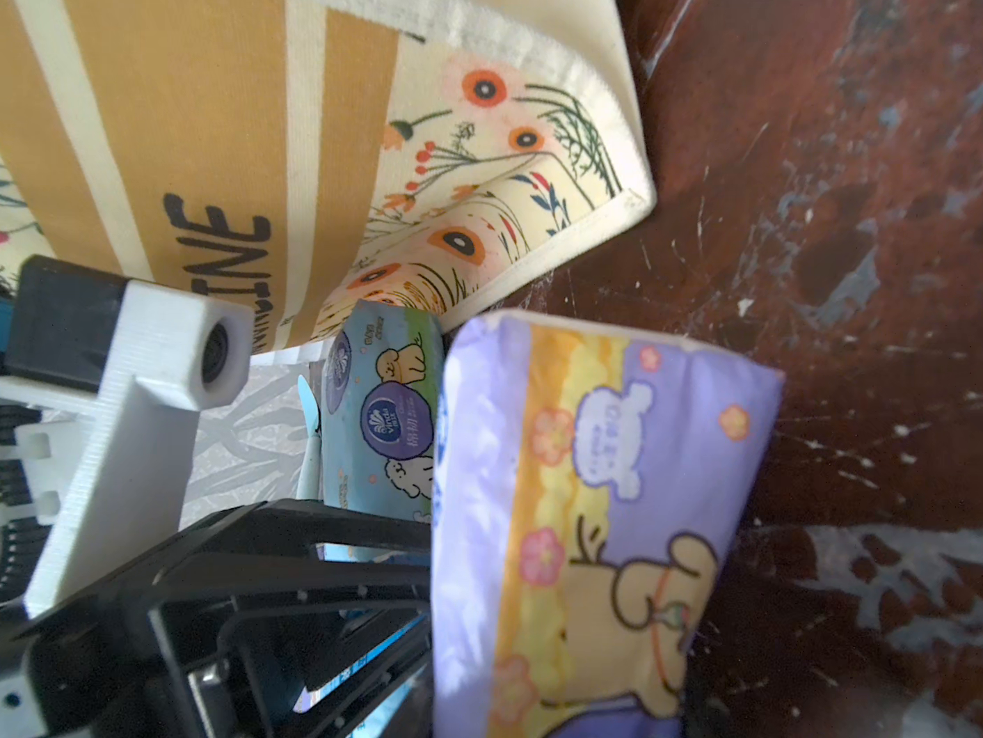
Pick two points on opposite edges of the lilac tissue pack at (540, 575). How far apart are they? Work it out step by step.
Real size ≈ 4.2 cm
Endpoints: (433, 558), (706, 602)
Size in the image = √((706 − 433)² + (602 − 558)²) = 277 px
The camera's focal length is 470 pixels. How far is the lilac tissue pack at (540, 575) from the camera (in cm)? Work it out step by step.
Depth = focal length × real size / size in the image = 470 × 4.2 / 277 = 7.1 cm
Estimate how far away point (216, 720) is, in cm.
12.0
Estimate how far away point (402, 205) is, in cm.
17.7
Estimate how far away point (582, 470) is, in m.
0.07
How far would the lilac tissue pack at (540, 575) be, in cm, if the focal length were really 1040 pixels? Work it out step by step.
Depth = focal length × real size / size in the image = 1040 × 4.2 / 277 = 15.8 cm
